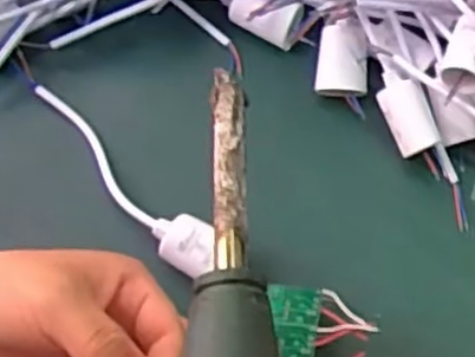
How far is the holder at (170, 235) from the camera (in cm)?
48.5
